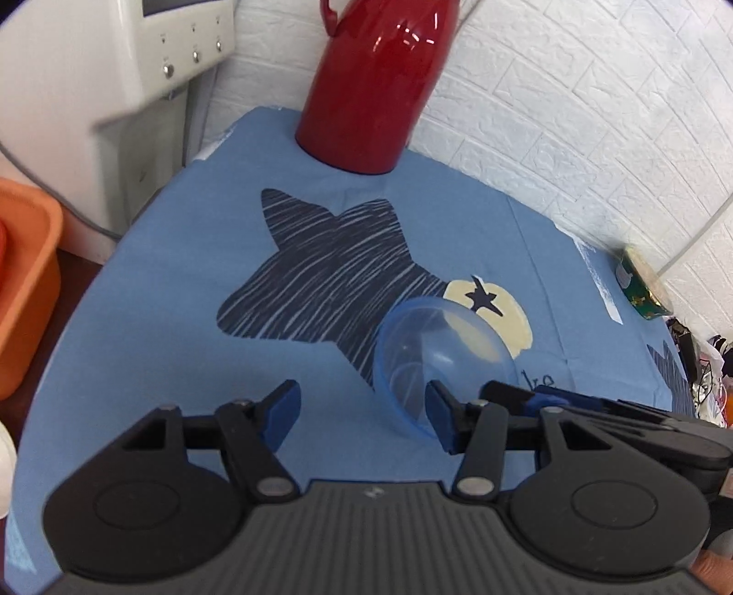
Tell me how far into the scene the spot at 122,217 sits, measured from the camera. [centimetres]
35.0
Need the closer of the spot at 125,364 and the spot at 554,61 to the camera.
spot at 125,364
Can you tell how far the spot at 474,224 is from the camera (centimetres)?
41.1
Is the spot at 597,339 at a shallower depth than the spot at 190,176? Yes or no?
No.
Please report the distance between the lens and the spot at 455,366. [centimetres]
25.9
